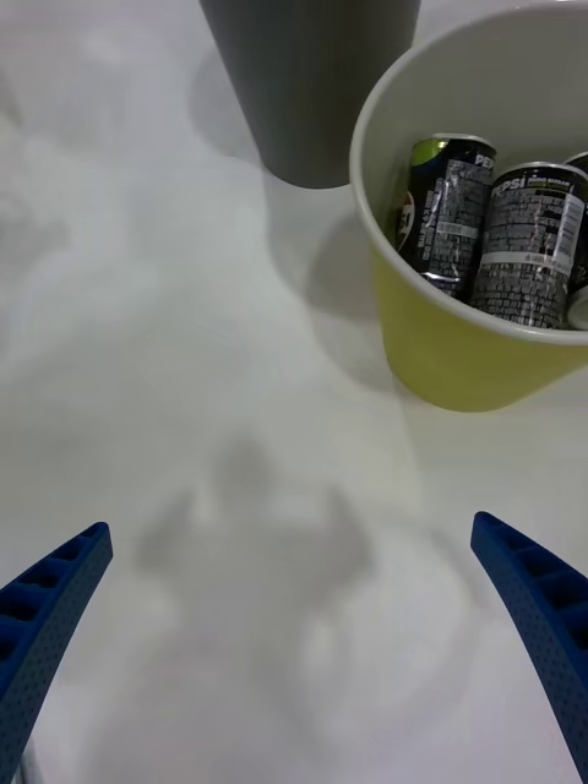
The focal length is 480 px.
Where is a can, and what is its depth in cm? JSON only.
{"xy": [440, 224], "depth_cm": 28.9}
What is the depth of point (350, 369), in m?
0.46
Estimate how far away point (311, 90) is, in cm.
38.8
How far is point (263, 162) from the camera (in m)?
0.54
